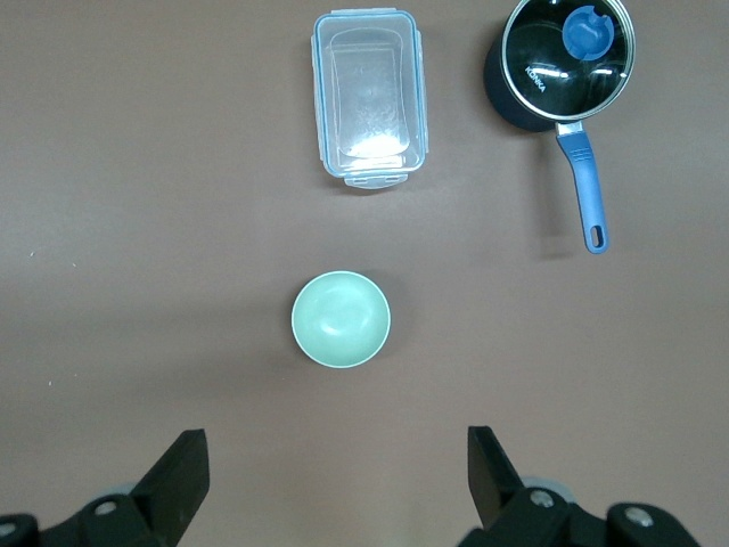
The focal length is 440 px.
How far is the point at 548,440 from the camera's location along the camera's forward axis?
67.6 cm

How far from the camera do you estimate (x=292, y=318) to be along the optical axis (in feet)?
2.06

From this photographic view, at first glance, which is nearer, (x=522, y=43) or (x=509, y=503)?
(x=509, y=503)

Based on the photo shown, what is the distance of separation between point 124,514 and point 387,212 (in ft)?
1.89

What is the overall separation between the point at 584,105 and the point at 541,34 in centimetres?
11.3

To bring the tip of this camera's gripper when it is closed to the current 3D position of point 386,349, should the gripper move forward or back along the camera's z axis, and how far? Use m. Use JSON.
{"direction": "forward", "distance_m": 0.493}

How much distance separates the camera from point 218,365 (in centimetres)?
64.8

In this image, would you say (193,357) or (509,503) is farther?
(193,357)

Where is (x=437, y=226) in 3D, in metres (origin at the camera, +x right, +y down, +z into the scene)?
(0.105, -0.073, 0.656)

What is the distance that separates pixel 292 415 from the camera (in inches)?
25.89

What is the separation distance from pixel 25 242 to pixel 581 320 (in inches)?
32.32

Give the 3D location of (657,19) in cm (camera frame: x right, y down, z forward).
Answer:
(42.3, -37.2, 63.7)

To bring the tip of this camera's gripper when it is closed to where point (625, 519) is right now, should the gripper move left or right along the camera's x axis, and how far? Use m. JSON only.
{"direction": "right", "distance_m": 0.067}

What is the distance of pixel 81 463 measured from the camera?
0.65 metres

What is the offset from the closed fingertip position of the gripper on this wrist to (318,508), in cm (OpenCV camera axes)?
(-6.4, 29.6, 50.4)

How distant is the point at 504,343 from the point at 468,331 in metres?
0.06

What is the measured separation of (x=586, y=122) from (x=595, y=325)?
0.30m

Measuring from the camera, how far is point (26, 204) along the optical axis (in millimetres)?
617

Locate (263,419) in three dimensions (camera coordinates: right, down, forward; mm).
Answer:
(-155, 216, 656)

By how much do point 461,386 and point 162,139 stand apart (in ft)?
1.85

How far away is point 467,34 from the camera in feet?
2.07

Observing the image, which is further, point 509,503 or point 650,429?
point 650,429

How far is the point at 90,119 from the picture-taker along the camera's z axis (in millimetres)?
612

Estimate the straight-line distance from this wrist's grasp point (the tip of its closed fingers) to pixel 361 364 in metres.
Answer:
0.50

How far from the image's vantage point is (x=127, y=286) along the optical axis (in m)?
0.63
